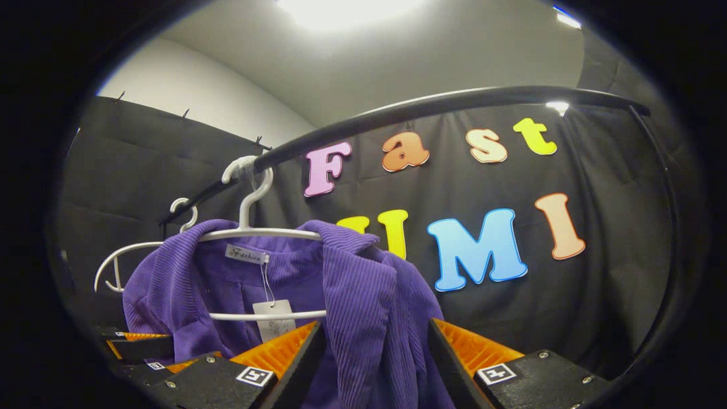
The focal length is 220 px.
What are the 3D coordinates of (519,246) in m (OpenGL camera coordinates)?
(0.613, -0.176, -0.672)

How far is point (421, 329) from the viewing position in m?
0.200

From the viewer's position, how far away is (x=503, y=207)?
756 mm

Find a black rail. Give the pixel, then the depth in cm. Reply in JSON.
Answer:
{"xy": [429, 107], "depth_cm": 13.8}

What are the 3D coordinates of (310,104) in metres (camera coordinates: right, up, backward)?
(-0.630, 1.339, -2.241)

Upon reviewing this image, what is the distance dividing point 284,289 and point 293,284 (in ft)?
0.047

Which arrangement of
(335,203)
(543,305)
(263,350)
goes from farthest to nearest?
(335,203) → (543,305) → (263,350)

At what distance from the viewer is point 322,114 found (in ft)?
8.052

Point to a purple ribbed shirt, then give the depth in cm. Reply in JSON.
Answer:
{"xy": [362, 319], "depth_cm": 16.3}

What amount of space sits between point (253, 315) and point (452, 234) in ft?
2.558

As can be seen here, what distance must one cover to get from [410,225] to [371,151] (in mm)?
492

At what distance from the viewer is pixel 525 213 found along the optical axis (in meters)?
0.707

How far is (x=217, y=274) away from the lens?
0.184 meters

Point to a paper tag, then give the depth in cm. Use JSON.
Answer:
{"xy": [275, 330], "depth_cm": 20.3}

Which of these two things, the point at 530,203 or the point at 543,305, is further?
the point at 530,203

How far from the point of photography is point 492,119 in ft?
2.992

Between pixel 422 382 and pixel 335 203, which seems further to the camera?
pixel 335 203

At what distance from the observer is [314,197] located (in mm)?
1107

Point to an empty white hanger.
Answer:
(138,247)

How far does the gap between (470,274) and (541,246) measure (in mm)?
336

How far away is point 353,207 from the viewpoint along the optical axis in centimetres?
101.4
